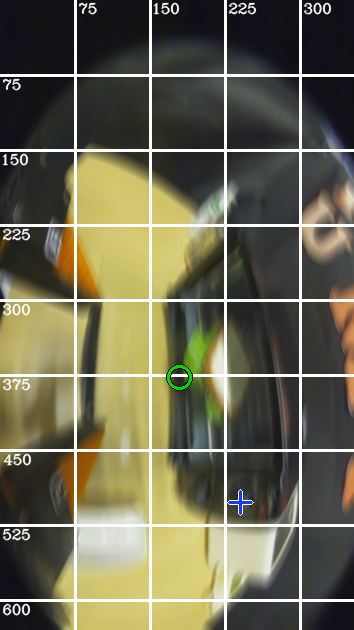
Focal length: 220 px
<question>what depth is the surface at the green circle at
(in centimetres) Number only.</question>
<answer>32.8</answer>
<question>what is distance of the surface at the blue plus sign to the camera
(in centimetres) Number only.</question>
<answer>14.6</answer>
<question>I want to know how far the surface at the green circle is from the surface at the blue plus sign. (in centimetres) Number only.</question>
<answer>21.0</answer>
